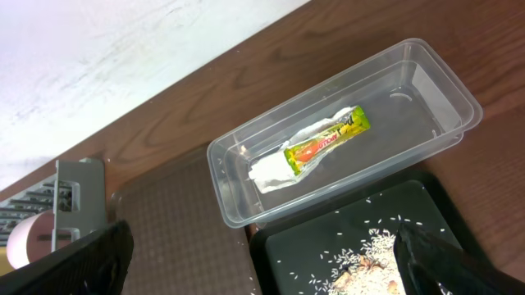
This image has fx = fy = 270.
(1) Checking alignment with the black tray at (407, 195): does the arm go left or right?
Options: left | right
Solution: right
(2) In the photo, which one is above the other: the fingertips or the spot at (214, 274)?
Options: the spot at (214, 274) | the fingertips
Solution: the fingertips
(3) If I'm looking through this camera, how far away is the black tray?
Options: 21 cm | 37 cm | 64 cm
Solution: 37 cm
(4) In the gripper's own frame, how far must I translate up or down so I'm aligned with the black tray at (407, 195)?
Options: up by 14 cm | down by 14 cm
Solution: down by 14 cm
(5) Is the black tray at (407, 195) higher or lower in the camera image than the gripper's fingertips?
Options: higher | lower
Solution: higher
